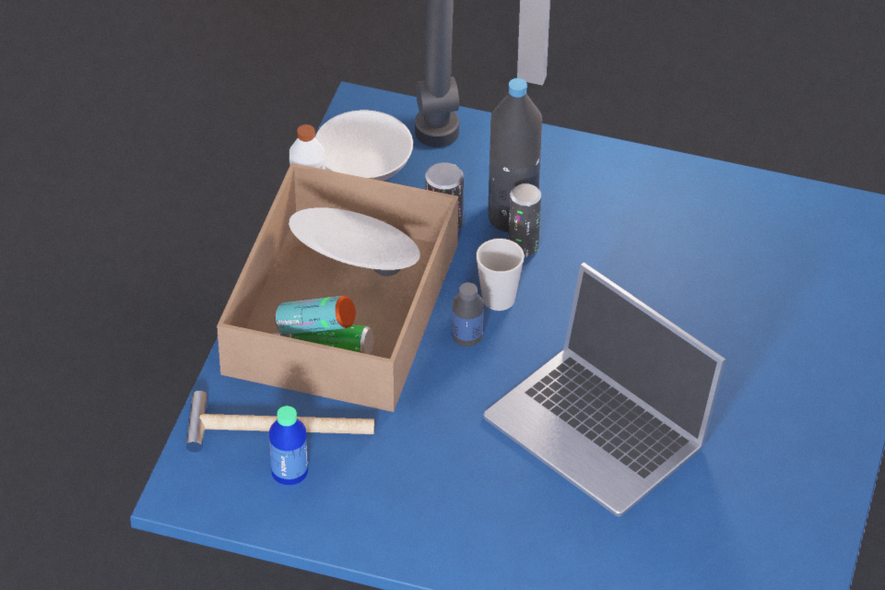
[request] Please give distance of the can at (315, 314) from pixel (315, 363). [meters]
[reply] 0.08 m
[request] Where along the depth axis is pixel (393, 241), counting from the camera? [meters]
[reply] 4.67 m
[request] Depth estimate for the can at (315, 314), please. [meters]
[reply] 4.44 m
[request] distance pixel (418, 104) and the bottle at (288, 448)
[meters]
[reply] 0.85 m
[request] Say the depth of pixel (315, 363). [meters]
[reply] 4.46 m
